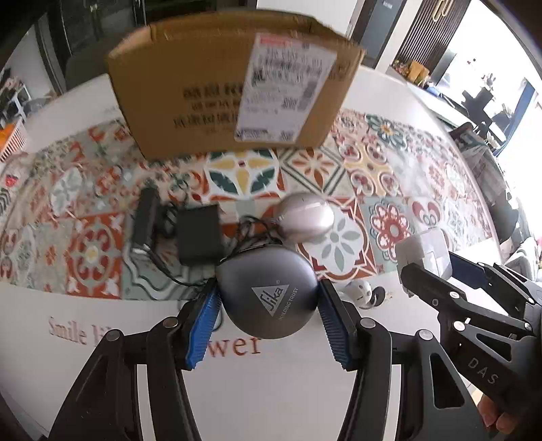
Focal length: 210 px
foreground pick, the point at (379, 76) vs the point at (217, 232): The point at (217, 232).
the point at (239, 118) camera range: 19.1 cm.
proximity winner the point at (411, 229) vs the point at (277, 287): The point at (277, 287).
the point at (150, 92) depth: 13.6 cm.
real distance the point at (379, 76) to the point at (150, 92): 66.3 cm.
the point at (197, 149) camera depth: 22.4 cm.
